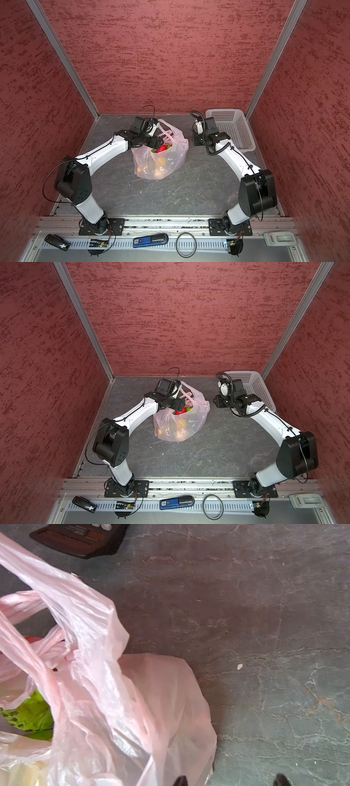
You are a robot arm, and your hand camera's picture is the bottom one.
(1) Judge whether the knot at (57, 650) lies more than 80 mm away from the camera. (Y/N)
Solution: Y
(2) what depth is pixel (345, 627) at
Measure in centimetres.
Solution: about 22.4 cm
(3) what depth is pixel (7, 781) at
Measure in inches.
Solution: about 7.6 in
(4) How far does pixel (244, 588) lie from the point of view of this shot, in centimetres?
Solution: about 28.4 cm
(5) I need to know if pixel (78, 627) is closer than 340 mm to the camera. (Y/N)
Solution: Y
